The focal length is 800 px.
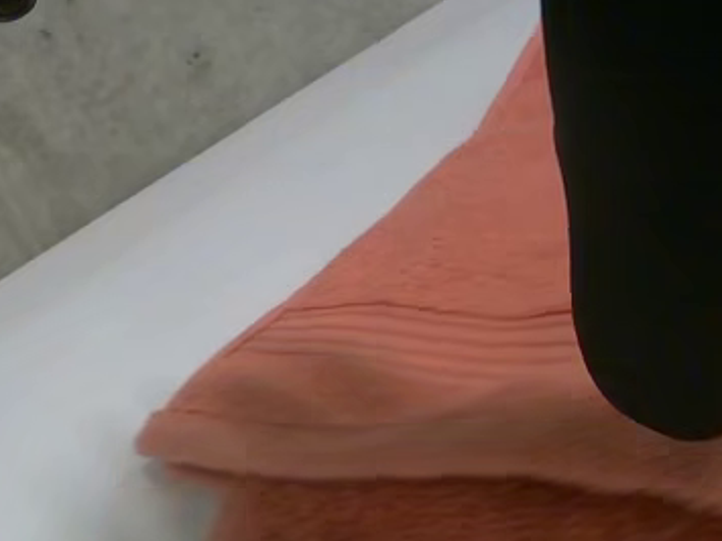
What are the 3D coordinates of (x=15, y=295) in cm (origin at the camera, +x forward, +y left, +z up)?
(56.2, 25.5, -1.9)

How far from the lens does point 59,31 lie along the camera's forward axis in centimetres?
63.1

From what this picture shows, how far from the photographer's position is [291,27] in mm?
765

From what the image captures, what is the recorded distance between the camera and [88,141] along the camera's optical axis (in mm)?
656

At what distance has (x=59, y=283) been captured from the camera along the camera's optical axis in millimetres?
538

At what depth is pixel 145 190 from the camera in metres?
0.679

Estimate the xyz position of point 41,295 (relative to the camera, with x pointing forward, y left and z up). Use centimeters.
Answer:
(53.3, 22.2, -1.8)

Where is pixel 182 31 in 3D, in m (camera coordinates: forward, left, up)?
(0.696, 0.160, 0.214)

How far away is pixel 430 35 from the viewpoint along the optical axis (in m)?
0.754

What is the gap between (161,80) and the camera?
2.264ft

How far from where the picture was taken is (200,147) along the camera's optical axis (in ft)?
2.350

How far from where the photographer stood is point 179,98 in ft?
2.306
